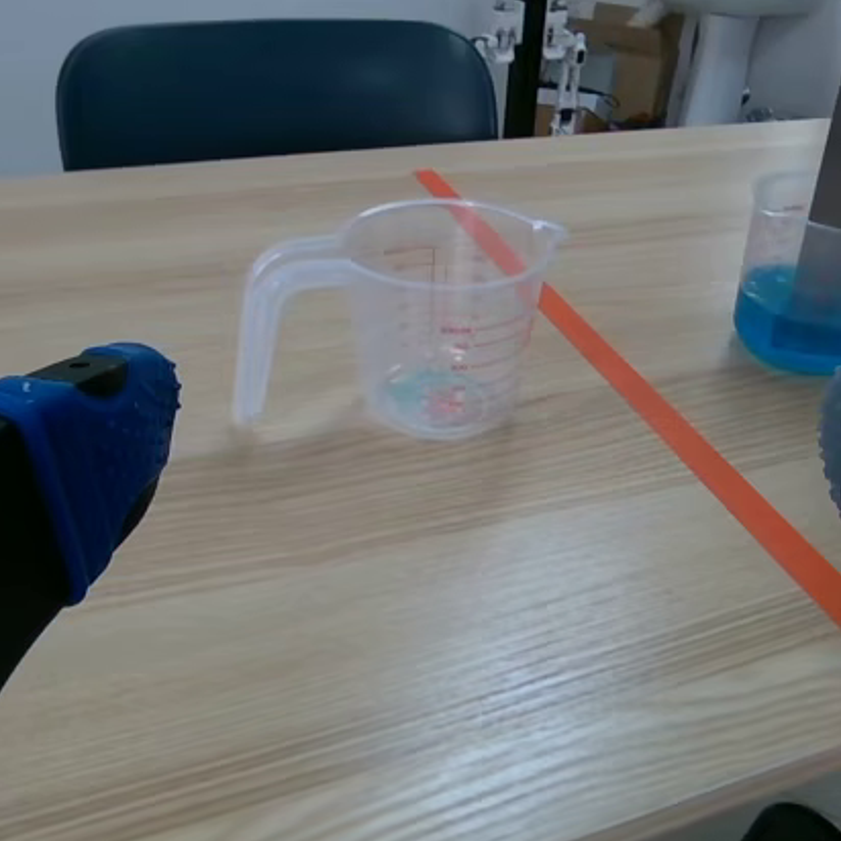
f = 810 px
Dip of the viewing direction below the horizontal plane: 36 deg
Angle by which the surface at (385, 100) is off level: 64 deg
